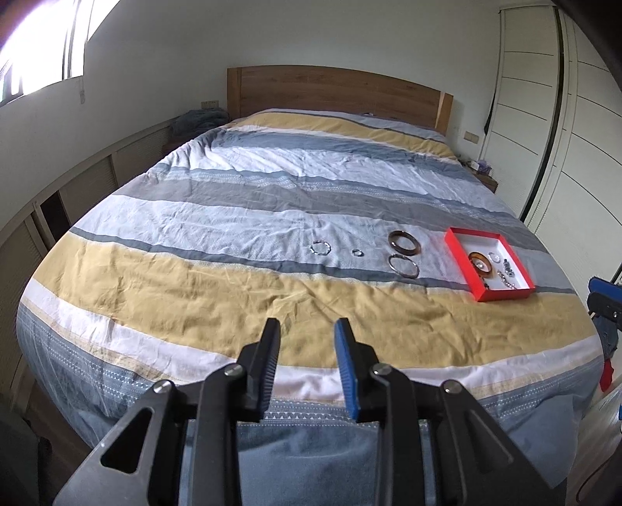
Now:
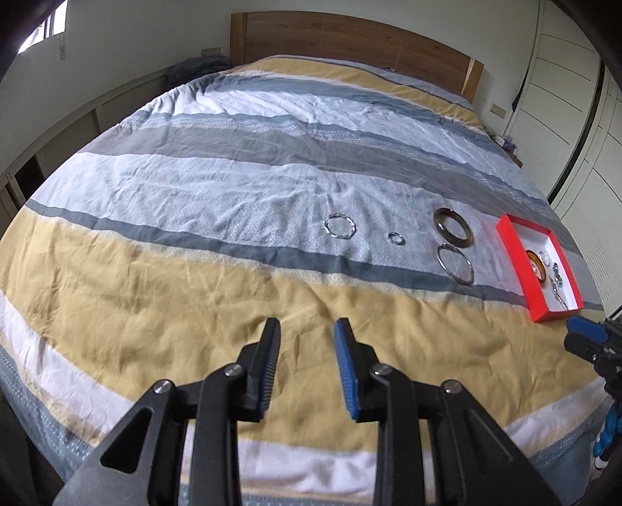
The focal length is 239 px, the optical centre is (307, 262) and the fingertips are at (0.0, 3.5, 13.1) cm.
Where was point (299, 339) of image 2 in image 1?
[297, 306]
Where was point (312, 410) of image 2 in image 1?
[306, 342]
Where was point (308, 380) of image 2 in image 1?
[302, 326]
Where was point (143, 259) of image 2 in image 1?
[195, 269]
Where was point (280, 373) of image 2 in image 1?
[286, 324]
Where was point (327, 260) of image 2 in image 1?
[312, 267]
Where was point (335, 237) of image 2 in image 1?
[317, 254]
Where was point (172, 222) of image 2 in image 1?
[212, 248]
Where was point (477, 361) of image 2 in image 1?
[418, 321]
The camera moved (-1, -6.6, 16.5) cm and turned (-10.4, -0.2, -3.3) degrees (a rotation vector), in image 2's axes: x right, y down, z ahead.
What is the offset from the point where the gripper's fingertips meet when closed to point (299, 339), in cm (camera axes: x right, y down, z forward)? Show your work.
In image 1: (297, 306)
Lens distortion: small
Corrected for the turn = (297, 306) rotated by (10.4, 0.2, 3.3) degrees = (297, 262)
Parallax in y = 262 − 339 = -77 px
Pixels from centre = 262 − 262 = 0 px
Depth = (focal length × move down − pixels from centre × move ahead) / parallax = (239 × (-6.6) − 0 × 16.5) / (-77) = (-1577.4 − 0) / (-77) = -1577.4 / (-77) = 20.5 cm
Right of the camera ≈ -0.7 cm
Down from the camera ≈ 6.9 cm
From the fingertips = (right, down, depth) − fingertips = (-0.7, 6.9, 20.5) − (0.0, 3.5, 13.1) = (-0.7, 3.4, 7.4) cm
Would the fingertips close on that exact spot? no
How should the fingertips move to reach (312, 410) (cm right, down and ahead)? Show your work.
In image 1: (306, 342)
Lens distortion: too large to triangulate
Depth ≈ 16.4 cm
Right of the camera ≈ 0.4 cm
Down from the camera ≈ 11.8 cm
From the fingertips = (right, down, depth) − fingertips = (0.4, 11.8, 16.4) − (0.0, 3.5, 13.1) = (0.4, 8.3, 3.3) cm
Would the fingertips close on that exact spot? no
